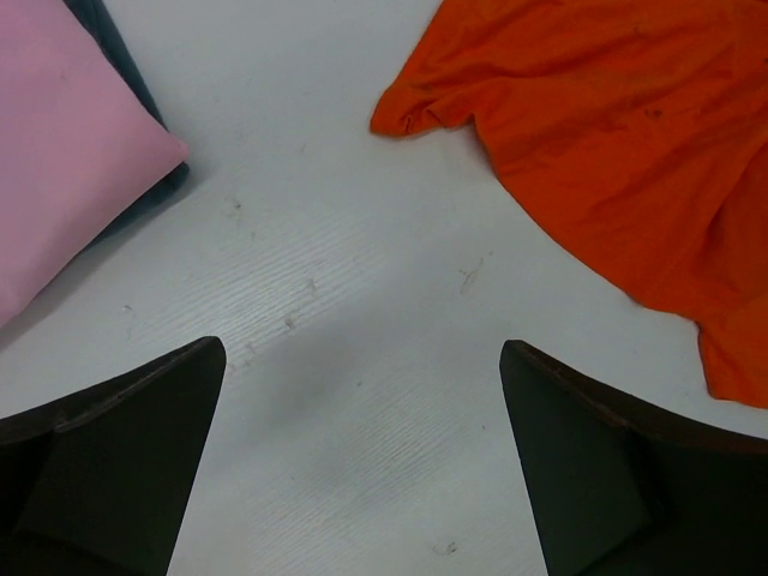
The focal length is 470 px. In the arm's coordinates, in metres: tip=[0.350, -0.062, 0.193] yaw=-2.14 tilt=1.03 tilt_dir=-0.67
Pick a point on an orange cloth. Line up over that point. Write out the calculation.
Orange cloth: at (617, 113)
Going straight down, the gripper lands at: (331, 354)
Offset right in the image ≈ 0.208 m
Offset up in the image ≈ 0.178 m
Image right, in the arm's axes = (cos(yaw), sin(yaw)) = (cos(-2.14), sin(-2.14)) = (-0.539, -0.842)
Image up, in the arm's axes = (-sin(yaw), cos(yaw)) = (0.842, -0.539)
Move = offset right × image right + offset up × image up = 0.208 × (-0.539, -0.842) + 0.178 × (0.842, -0.539) = (0.038, -0.271) m
Goal = tip + move = (0.350, -0.062) + (0.038, -0.271) = (0.388, -0.333) m
Length of the move = √(0.038² + (-0.271)²) = 0.274 m
Lined up before moving (within 0.02 m)? 0.274 ≥ 0.02, so no
